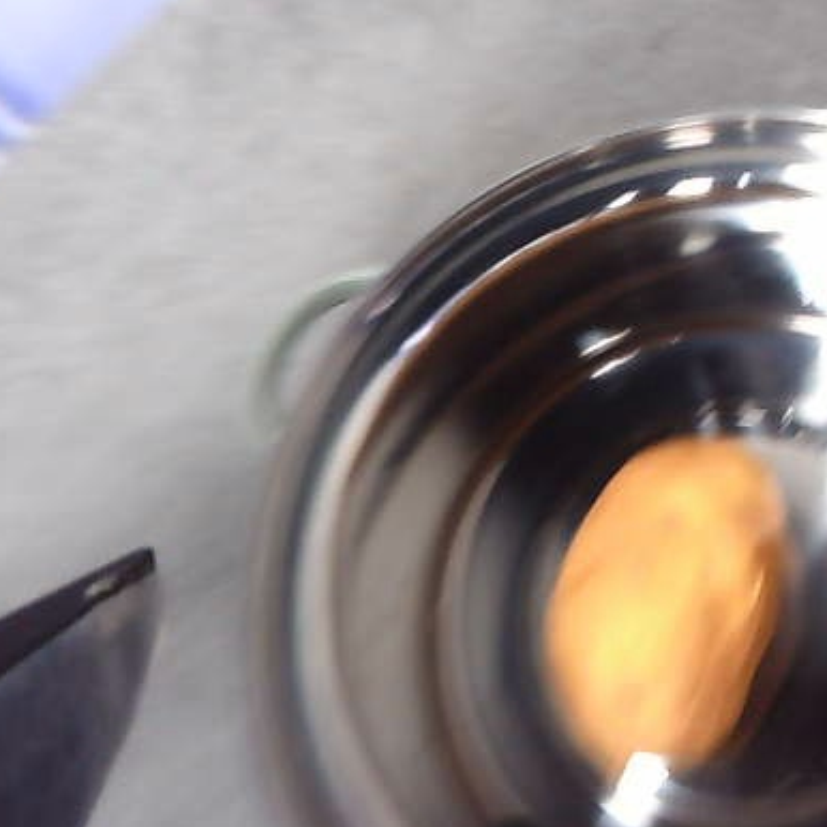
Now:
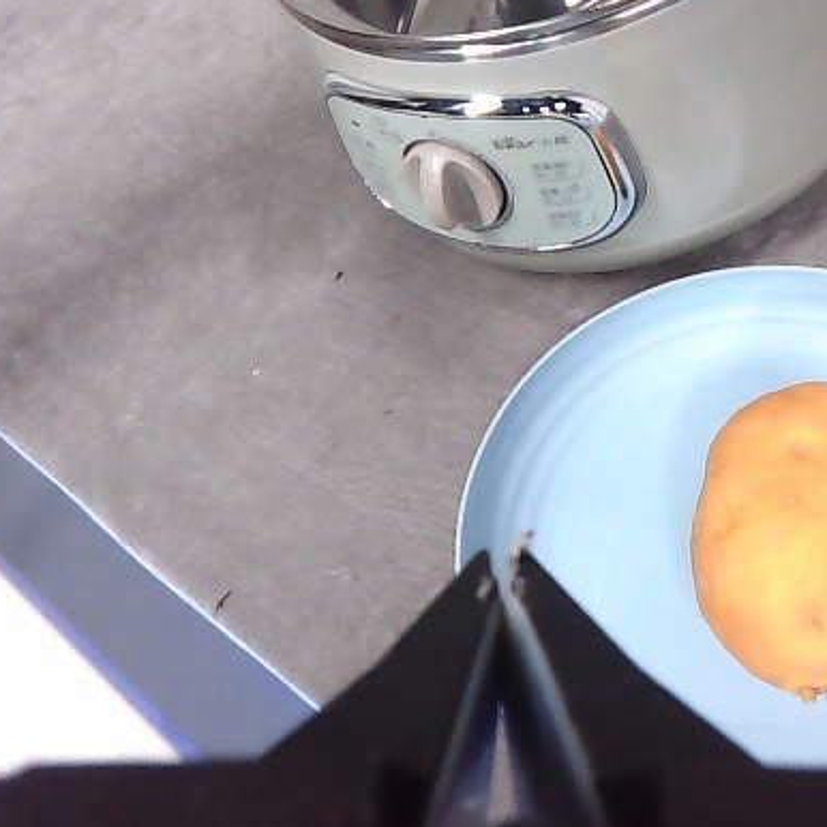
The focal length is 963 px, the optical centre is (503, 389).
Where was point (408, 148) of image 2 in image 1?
out of view
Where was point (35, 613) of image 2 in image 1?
out of view
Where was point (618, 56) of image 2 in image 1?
out of view
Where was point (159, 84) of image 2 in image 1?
[185, 402]
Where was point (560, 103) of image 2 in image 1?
out of view
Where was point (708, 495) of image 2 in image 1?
out of view
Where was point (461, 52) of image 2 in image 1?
out of view
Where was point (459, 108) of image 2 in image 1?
out of view
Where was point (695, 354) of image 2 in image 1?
out of view
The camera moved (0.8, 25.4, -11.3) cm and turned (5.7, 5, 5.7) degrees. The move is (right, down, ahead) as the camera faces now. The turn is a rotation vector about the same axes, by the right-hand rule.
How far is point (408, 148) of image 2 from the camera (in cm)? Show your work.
Same point in image 1: out of view, so can't triangulate
Estimated depth ≈ 33.9 cm
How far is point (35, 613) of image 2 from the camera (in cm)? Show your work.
Same point in image 1: out of view, so can't triangulate
Estimated depth ≈ 42.6 cm
